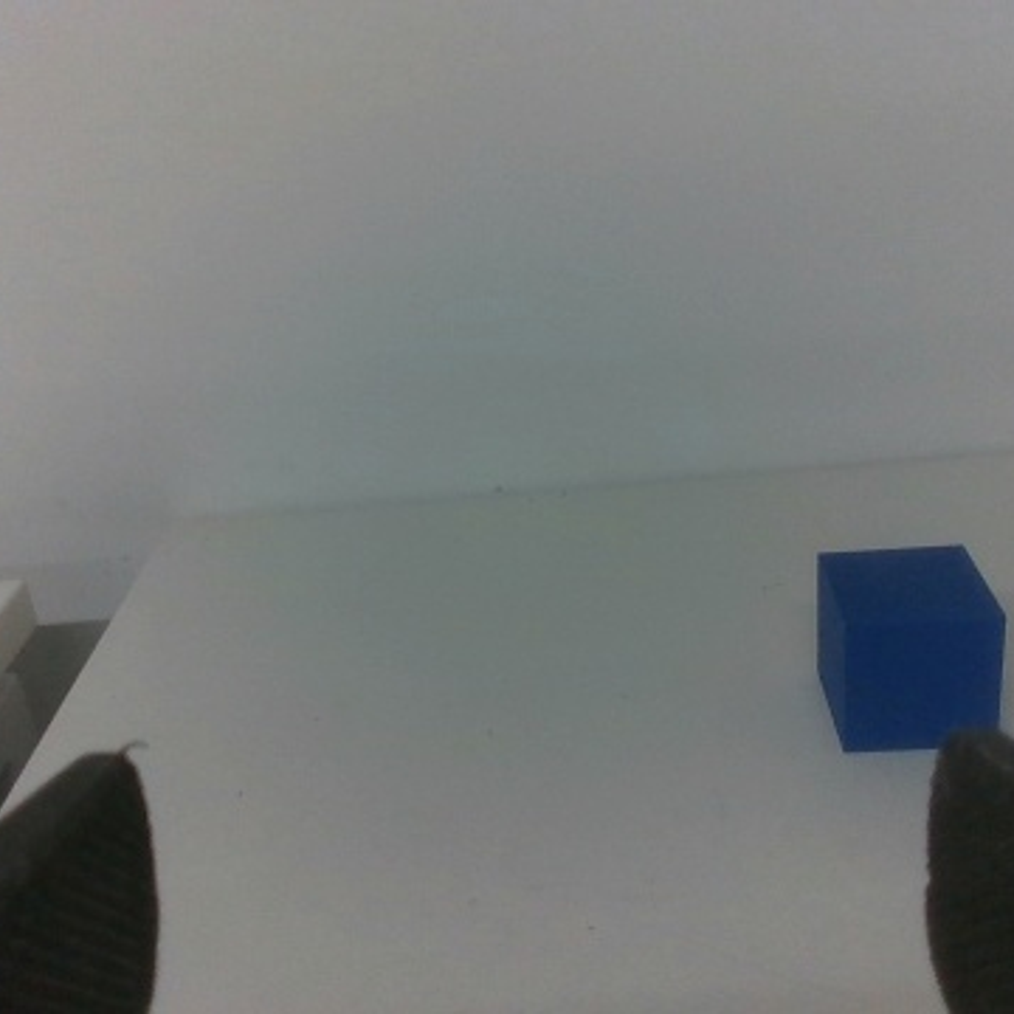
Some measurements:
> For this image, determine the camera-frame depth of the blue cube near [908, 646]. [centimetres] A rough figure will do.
40 cm
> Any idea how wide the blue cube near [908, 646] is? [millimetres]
58 mm
